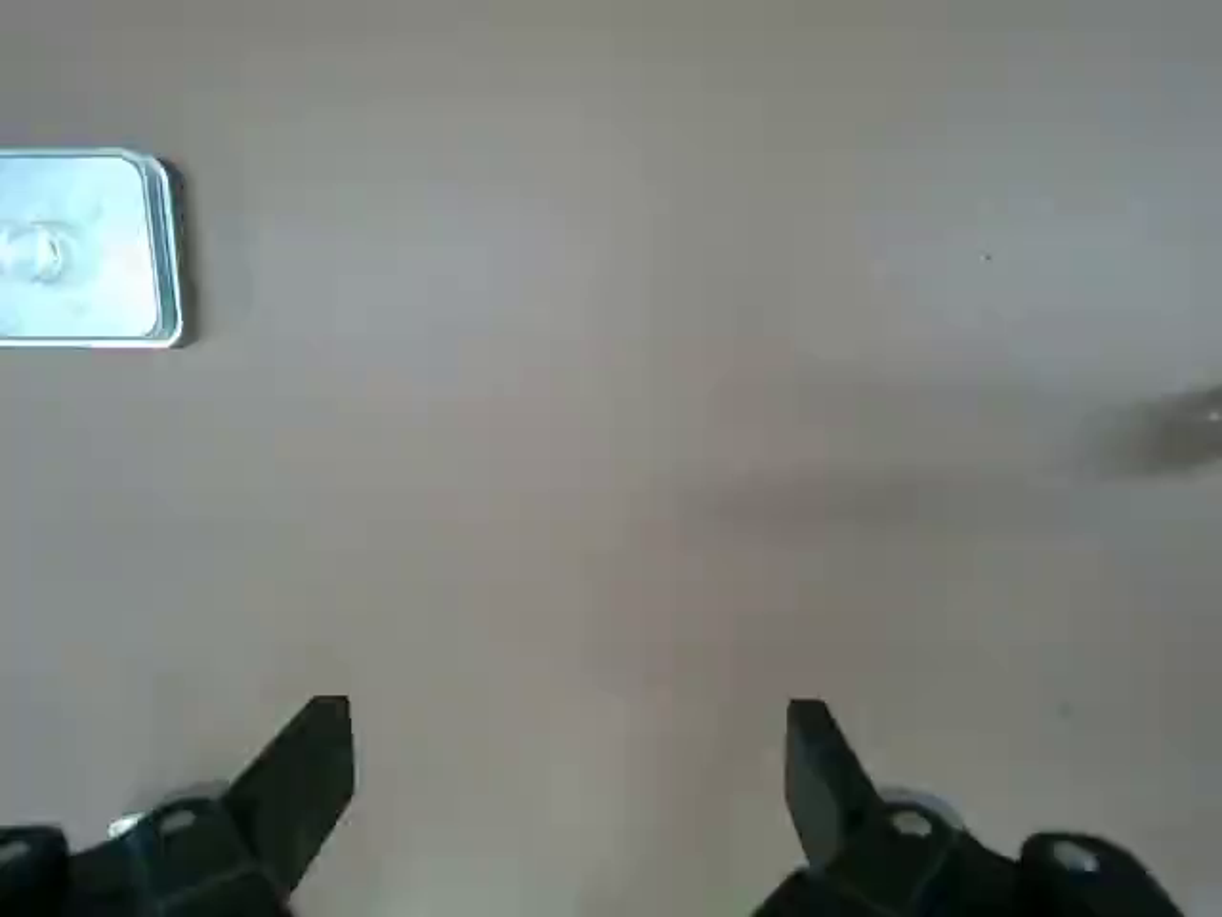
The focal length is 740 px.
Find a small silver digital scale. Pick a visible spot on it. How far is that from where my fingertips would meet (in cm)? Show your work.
Where the fingertips would meet: pixel (575, 709), depth ≈ 15.6 cm
Small silver digital scale: pixel (88, 247), depth ≈ 60.5 cm
Forward = object depth - fingertip depth = 60.5 - 15.6 = 44.9 cm
Right of the fingertips ≈ -42.5 cm
Down from the fingertips ≈ -23.4 cm
Total distance = √(forward² + right² + down²) = √(44.9² + (-42.5)² + (-23.4)²) = 66.1 cm
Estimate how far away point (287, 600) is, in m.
0.668
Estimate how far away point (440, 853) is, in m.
0.712
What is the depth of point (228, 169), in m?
0.599
